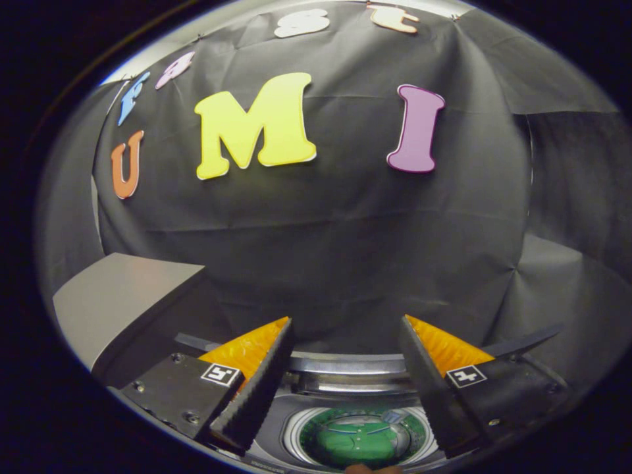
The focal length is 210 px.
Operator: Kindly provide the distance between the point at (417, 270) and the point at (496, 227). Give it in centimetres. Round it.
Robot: Approx. 30 cm.
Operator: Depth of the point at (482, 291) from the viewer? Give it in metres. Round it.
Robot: Approx. 0.49 m.
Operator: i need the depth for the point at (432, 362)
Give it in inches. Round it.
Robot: Approx. 3 in.
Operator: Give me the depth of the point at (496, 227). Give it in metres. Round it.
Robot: Approx. 0.43 m.
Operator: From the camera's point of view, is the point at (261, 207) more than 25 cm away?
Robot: Yes.
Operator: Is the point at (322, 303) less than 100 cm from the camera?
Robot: Yes.
